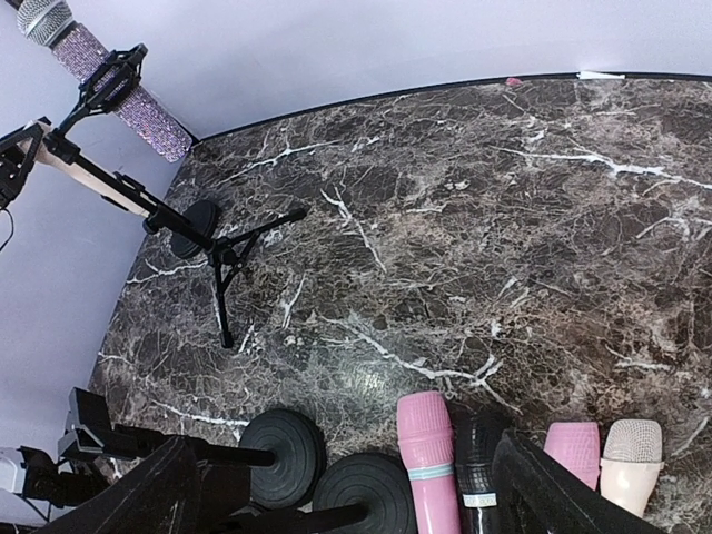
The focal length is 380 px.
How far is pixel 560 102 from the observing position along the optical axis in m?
0.373

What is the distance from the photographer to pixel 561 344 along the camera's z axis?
0.913 ft

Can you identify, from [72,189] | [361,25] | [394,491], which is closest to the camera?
[394,491]

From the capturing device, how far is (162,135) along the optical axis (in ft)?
1.141

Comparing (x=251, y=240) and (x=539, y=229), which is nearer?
(x=539, y=229)

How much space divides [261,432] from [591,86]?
546mm

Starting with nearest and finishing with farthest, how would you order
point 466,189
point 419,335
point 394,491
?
point 394,491 → point 419,335 → point 466,189

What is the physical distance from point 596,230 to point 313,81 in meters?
0.485

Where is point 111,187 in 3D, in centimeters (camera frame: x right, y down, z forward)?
(-24.9, -8.6, 34.8)

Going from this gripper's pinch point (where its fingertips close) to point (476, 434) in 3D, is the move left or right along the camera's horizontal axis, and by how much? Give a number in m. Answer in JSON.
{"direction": "right", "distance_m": 0.095}

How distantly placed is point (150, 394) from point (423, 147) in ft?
1.729

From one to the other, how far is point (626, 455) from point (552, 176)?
0.272 meters

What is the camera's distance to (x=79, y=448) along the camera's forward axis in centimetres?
16.4

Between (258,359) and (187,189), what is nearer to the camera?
(258,359)

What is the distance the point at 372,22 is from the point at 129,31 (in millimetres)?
461

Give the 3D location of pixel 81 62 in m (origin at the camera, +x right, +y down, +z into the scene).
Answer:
(-0.242, -0.188, 0.257)

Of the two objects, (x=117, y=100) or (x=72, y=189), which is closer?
(x=117, y=100)

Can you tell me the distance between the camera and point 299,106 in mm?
646

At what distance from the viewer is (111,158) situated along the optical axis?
704 millimetres

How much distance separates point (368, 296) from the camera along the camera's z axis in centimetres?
39.6

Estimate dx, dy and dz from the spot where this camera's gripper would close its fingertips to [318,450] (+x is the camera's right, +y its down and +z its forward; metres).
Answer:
(-0.026, 0.122, 0.242)

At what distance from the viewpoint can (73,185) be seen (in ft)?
2.097

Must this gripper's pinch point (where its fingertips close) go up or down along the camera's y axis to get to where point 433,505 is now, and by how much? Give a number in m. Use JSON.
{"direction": "down", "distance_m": 0.127}

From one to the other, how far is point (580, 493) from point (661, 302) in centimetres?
28.4

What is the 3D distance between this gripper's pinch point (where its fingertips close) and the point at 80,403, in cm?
20.6

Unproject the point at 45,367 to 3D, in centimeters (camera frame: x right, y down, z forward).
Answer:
(-61.7, 20.5, 59.5)

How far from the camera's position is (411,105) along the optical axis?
49.2 cm
